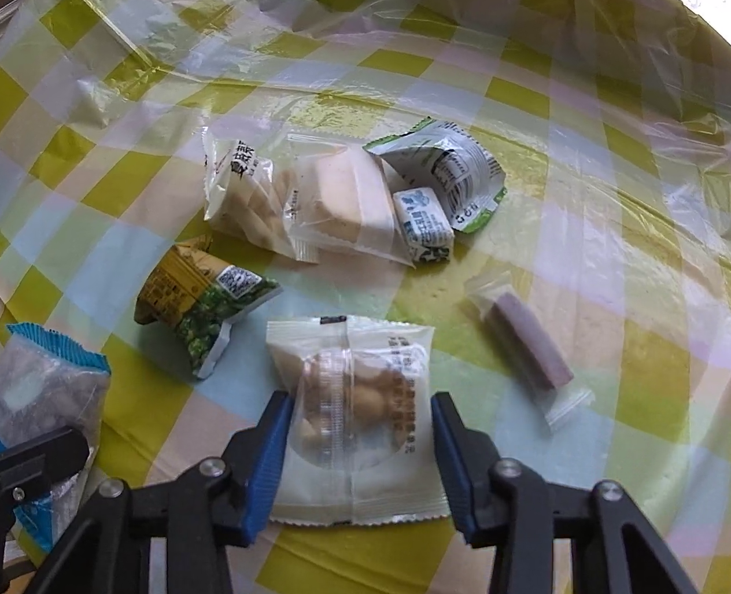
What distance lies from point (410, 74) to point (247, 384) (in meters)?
0.269

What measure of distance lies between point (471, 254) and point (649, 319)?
0.350 feet

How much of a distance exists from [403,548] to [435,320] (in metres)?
0.089

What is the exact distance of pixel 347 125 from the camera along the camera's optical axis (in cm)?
21.1

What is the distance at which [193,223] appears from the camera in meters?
0.168

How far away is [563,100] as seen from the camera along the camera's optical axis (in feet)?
0.845

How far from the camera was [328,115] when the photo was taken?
0.715ft

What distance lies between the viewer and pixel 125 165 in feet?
0.652

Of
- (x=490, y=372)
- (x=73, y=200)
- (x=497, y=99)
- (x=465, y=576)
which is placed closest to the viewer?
(x=465, y=576)

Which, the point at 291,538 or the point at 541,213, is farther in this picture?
the point at 541,213

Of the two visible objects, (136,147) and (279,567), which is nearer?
(279,567)

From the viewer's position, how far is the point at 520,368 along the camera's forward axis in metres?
0.132

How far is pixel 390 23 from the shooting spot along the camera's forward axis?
0.305 m

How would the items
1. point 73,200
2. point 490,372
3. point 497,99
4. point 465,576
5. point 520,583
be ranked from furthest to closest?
1. point 497,99
2. point 73,200
3. point 490,372
4. point 465,576
5. point 520,583

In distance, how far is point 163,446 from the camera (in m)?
0.114

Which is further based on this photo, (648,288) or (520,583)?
(648,288)

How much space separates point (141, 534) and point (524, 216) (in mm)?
206

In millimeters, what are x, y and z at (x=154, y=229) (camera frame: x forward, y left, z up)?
(167, 115, 38)

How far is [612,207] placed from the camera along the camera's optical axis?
185mm

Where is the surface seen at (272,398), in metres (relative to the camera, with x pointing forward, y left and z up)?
(0.106, 0.029, -0.032)

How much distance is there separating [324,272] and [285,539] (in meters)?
0.109

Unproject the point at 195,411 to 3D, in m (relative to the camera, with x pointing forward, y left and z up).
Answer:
(0.122, 0.066, -0.044)

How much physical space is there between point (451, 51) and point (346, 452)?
365 mm
